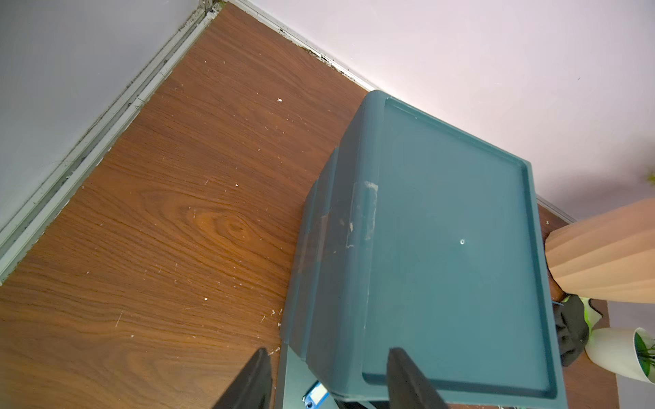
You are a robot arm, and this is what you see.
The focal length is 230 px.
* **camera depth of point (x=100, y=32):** 11.3 in
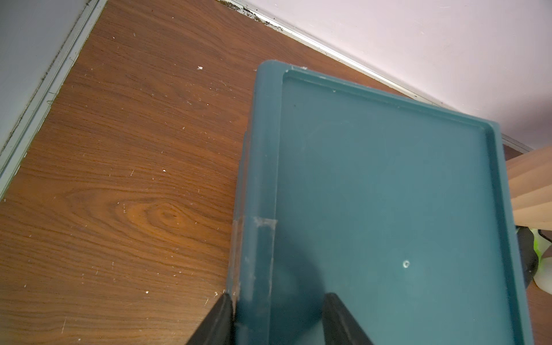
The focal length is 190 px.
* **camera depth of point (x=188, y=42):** 13.3 in
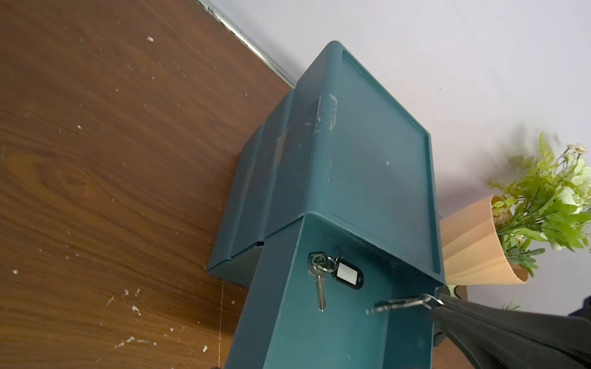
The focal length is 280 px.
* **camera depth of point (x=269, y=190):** 10.9 in
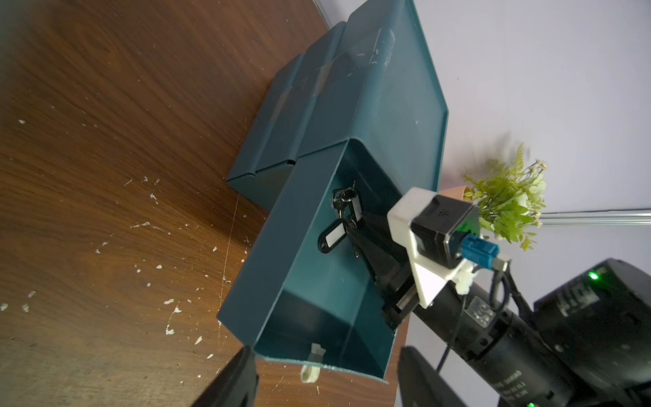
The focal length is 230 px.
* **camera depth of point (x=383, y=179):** 8.7 in
